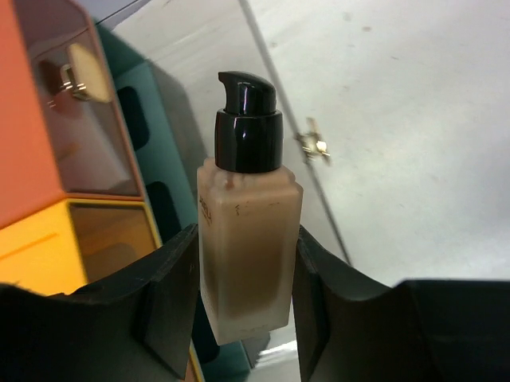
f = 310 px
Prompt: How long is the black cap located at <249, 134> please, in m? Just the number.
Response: 0.030

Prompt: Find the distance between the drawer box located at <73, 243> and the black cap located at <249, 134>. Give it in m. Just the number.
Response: 0.117

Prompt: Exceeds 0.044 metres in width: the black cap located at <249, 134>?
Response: No.

